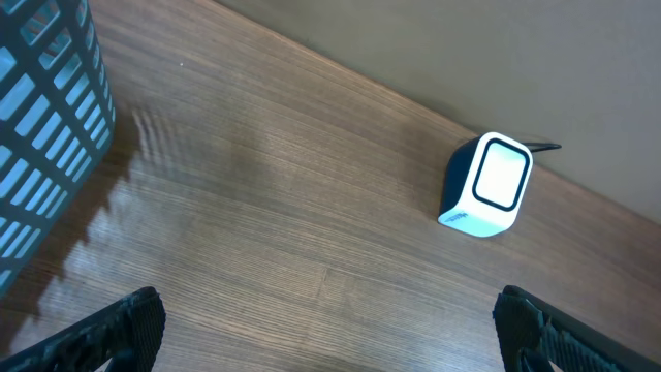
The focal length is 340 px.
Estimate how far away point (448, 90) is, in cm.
48.5
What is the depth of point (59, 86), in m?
0.21
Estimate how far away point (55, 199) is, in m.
0.28
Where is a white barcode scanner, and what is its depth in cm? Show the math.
Position in the image: (490, 166)
Endpoints: (468, 233), (501, 134)
Size in pixels = sqrt((501 - 468)^2 + (233 - 134)^2) = 104 px
Physical size: about 14.1 cm
Depth = focal length * physical size / size in pixels = 340 * 14.1 / 104 = 46.1 cm
